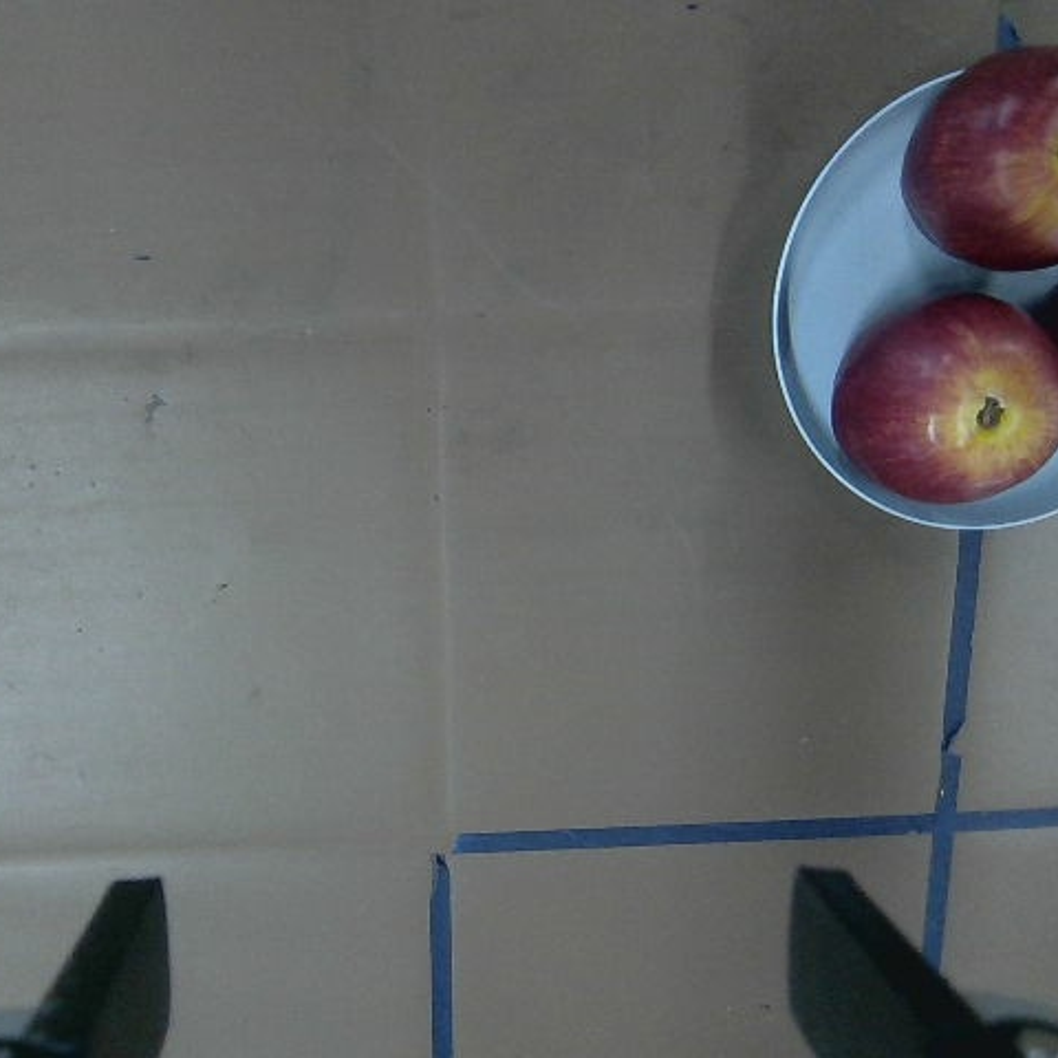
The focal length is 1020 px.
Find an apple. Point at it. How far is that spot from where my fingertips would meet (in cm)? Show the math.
Where the fingertips would meet: pixel (473, 900), depth ≈ 16.0 cm
Apple: pixel (953, 395), depth ≈ 36.5 cm
Ahead = object depth - fingertip depth = 36.5 - 16.0 = 20.5 cm
Right of the fingertips ≈ 18.7 cm
Down from the fingertips ≈ -10.7 cm
Distance = √(ahead² + right² + down²) = √(20.5² + 18.7² + (-10.7)²) = 29.7 cm
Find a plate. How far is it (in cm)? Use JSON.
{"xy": [856, 265], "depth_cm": 41.8}
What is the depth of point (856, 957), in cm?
12.3
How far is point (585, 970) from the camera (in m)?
0.492
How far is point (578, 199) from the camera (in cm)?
41.6
